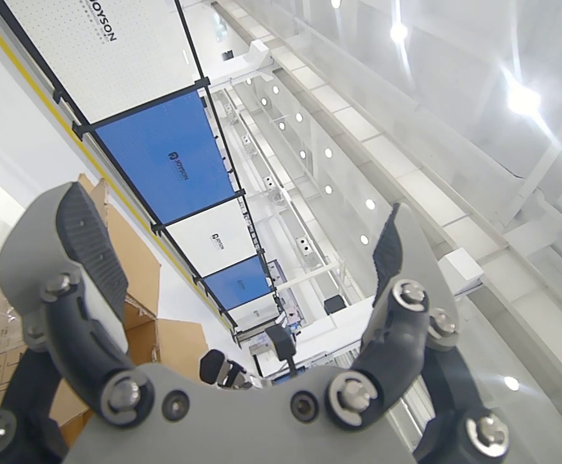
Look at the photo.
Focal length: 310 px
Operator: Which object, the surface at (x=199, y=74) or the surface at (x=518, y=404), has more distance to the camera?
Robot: the surface at (x=518, y=404)
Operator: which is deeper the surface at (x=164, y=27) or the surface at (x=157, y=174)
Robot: the surface at (x=157, y=174)
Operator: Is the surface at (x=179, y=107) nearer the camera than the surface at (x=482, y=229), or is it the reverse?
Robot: the surface at (x=179, y=107)
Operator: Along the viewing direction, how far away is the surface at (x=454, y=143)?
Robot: 7.10 m
